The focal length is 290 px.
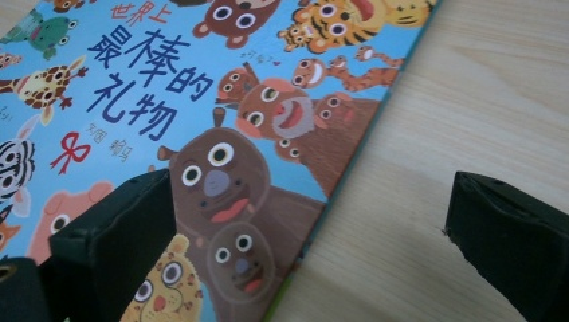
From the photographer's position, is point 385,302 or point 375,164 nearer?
point 385,302

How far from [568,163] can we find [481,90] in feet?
0.148

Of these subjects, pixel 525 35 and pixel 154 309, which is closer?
pixel 154 309

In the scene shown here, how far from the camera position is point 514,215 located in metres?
0.066

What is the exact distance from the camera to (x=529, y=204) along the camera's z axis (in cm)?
6.7

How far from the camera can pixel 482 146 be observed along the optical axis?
0.417ft

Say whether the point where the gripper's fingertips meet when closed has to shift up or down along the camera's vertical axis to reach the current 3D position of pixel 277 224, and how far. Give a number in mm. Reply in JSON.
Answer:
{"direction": "down", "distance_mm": 20}

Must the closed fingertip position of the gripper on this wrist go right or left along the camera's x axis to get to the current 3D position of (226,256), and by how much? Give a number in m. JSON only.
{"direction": "left", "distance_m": 0.033}

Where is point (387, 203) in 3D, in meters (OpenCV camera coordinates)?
(0.045, 0.018, 0.126)

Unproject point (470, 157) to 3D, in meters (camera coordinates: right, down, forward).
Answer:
(0.081, -0.001, 0.126)

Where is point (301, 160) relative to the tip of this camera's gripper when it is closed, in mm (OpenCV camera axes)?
(-1, -7, 19)

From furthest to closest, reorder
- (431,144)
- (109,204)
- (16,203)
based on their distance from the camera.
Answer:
1. (16,203)
2. (431,144)
3. (109,204)

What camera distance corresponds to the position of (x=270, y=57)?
16.1 cm

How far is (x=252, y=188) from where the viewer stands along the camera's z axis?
0.131 m

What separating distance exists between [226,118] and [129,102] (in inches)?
2.63

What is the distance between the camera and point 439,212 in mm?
120

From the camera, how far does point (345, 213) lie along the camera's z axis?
0.419 ft

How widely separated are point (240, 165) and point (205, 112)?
4.0 cm

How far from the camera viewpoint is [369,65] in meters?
0.144

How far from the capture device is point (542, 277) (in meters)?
0.061

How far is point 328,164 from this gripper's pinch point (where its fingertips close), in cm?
2.0

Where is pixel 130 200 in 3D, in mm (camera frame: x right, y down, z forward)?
(-36, 9, 69)

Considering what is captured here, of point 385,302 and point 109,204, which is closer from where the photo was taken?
point 109,204

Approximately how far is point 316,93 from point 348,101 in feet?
0.054

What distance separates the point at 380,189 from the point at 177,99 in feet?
0.387

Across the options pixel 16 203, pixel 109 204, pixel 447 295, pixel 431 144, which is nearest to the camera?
pixel 109 204
